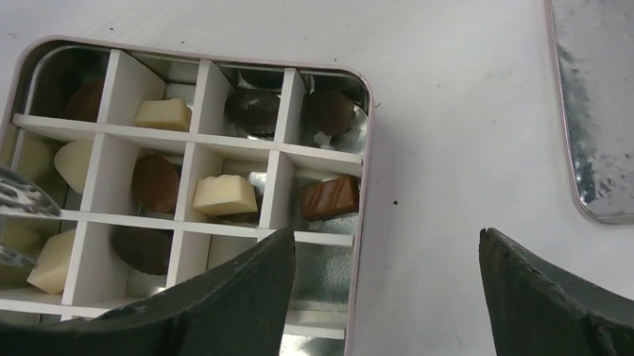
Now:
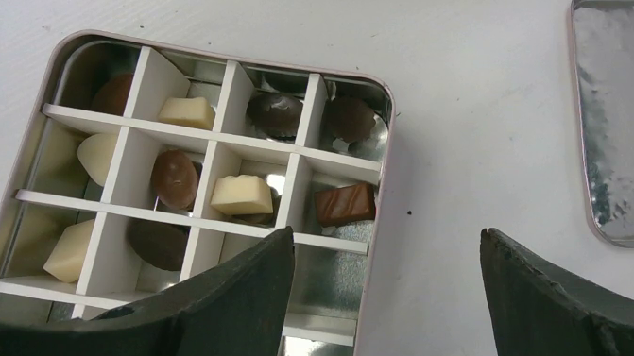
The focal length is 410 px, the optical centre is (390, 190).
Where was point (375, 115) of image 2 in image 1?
[355, 106]
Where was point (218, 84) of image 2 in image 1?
[193, 84]
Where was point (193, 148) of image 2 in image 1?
[172, 151]
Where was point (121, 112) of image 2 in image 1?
[95, 119]
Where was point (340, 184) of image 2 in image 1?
[324, 178]
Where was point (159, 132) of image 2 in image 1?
[135, 137]
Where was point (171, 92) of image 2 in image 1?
[145, 94]
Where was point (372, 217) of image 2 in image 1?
[357, 210]
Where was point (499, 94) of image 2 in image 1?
[479, 78]
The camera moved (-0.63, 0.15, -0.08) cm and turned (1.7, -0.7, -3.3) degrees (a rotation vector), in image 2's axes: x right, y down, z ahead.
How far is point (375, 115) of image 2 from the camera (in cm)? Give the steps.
Same point in image 1: (355, 106)
Lens distortion: small
With the camera's turn undone = (355, 106) rotated by (-1.7, 0.7, 3.3) degrees = (365, 117)
Shift in x = 365 - 375 = -10 px
Pixels from centre = 365 - 390 = -25 px
Depth = (focal length * move right - pixels from centre * move ahead) / shift = (410 * (-0.63) - (-25) * (-0.08)) / (-10) = (-258.3 - 2) / (-10) = -260.3 / (-10) = 26.0 cm
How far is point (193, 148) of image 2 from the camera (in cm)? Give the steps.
Same point in image 1: (172, 151)
Lens distortion: small
With the camera's turn undone = (172, 151) rotated by (-1.7, 0.7, 3.3) degrees = (181, 151)
Shift in x = 181 - 193 = -12 px
Pixels from centre = 181 - 390 = -209 px
Depth = (focal length * move right - pixels from centre * move ahead) / shift = (410 * (-0.63) - (-209) * (-0.08)) / (-12) = (-258.3 - 16.72) / (-12) = -275.02 / (-12) = 22.9 cm
